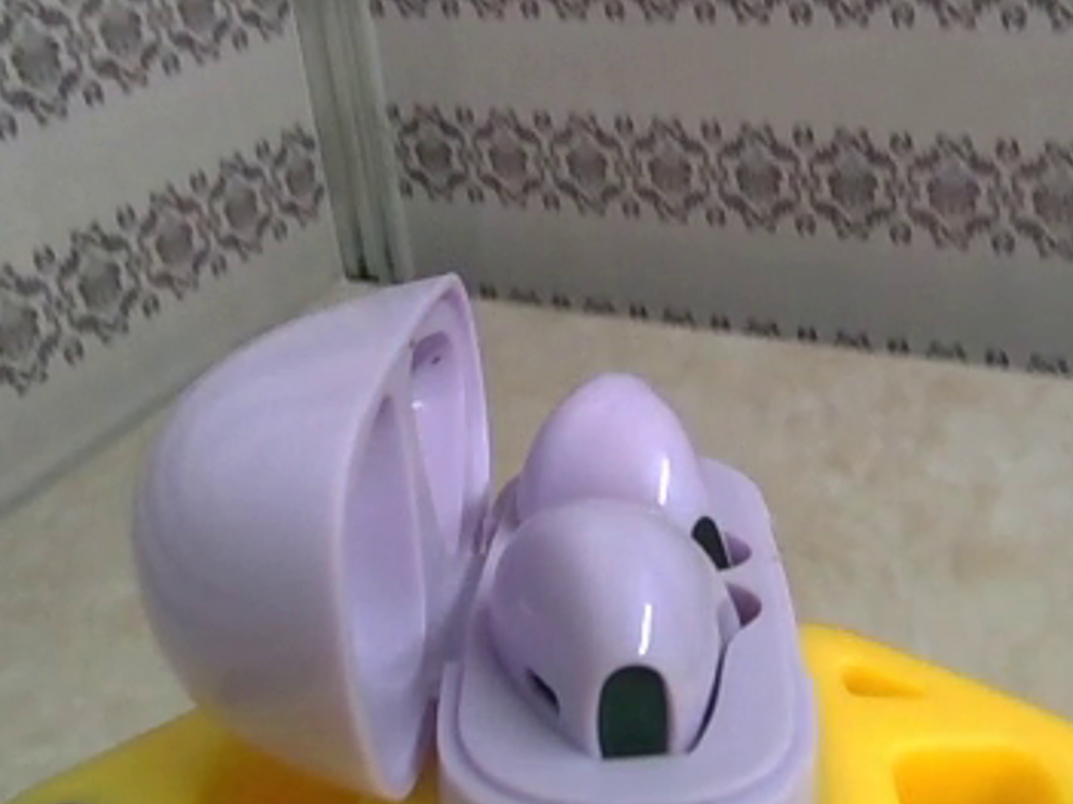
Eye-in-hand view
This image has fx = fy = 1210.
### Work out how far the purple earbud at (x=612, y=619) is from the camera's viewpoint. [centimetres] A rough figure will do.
6 cm

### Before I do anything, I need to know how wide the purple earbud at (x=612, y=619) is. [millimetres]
13 mm

